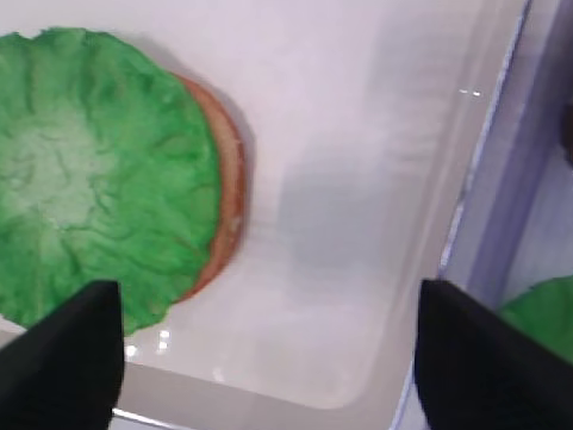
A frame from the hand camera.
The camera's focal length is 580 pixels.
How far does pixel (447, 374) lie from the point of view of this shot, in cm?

That's 10.6 centimeters.

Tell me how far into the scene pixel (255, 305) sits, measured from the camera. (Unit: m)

The camera is 0.247 meters from pixel (255, 305).

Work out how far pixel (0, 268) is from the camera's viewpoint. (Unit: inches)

About 8.9 inches.

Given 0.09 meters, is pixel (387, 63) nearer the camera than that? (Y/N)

N

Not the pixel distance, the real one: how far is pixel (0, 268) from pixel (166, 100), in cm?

approx 9.4 centimeters

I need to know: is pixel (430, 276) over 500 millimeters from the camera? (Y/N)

N

